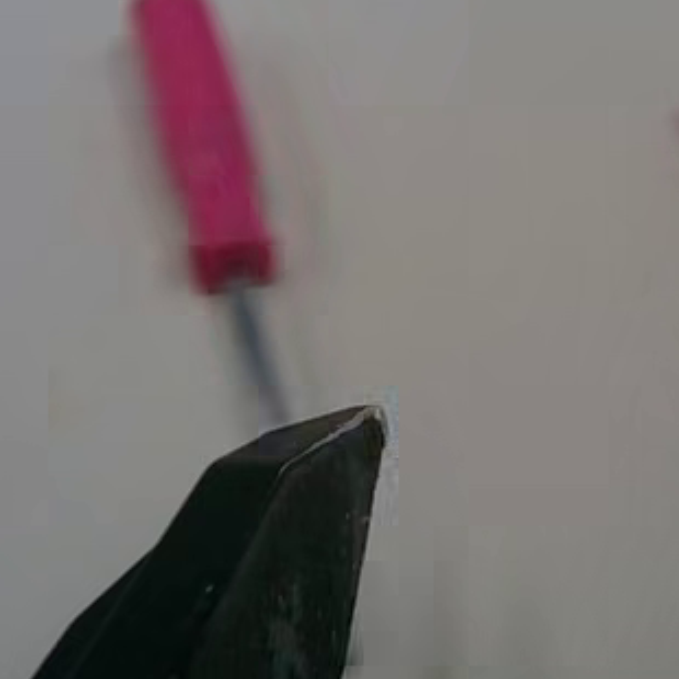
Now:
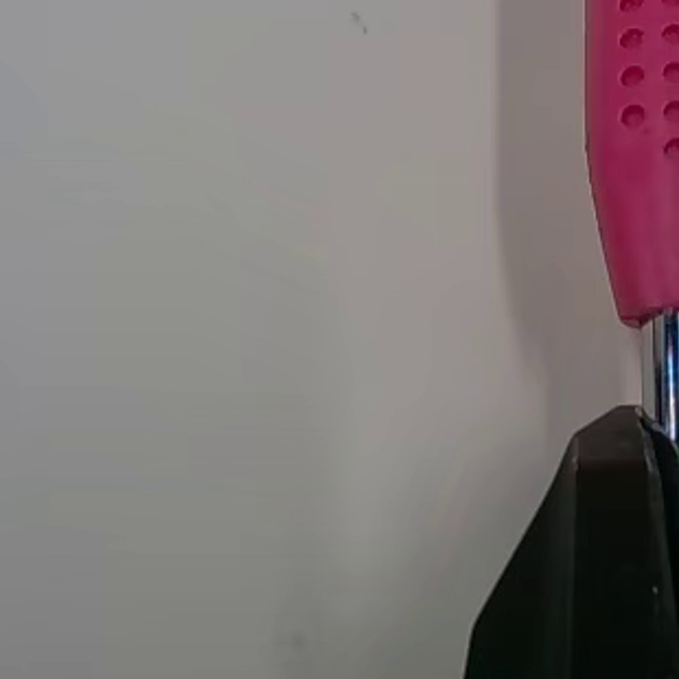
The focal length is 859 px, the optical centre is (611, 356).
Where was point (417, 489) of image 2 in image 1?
out of view
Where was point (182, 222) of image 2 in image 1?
[631, 224]
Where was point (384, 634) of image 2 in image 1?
out of view
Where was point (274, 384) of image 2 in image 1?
out of view
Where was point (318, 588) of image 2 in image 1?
out of view
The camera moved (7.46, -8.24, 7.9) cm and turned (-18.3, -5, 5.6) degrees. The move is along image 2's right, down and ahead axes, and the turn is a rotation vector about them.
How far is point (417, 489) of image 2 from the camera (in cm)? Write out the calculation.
Match in image 1: out of view, so can't triangulate
Estimated depth ≈ 11.2 cm
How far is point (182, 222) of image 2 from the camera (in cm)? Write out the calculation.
Match in image 1: (631, 224)
Lens distortion: small
Corrected for the turn = (631, 224) rotated by (18.3, 5, -5.6) degrees = (684, -89)
Parallax in x = 684 - 182 = 502 px
Pixels from centre = 684 - 611 = 73 px
Depth = (focal length × move right - pixels from centre × move ahead) / parallax = (859 × 7.46 - 73 × 7.9) / 502 = (6408.14 - 576.7) / 502 = 5831.44 / 502 = 11.6 cm
